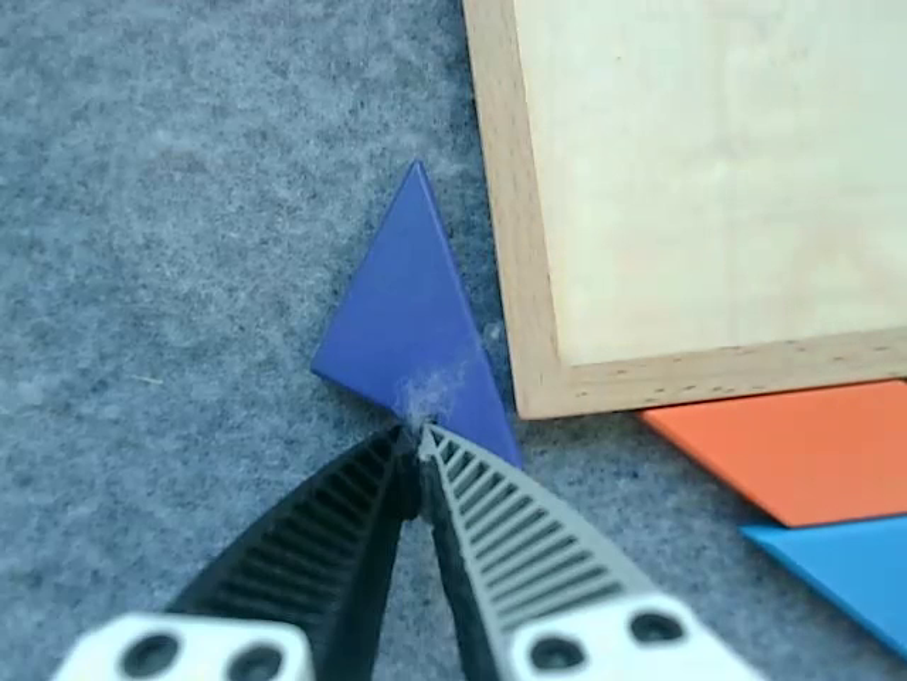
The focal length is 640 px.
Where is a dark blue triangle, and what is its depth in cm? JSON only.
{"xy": [413, 319], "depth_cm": 12.1}
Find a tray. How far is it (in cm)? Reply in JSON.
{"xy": [496, 213], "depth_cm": 12.6}
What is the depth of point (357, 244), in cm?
13.2
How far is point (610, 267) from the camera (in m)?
0.123
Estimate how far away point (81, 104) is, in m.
0.138
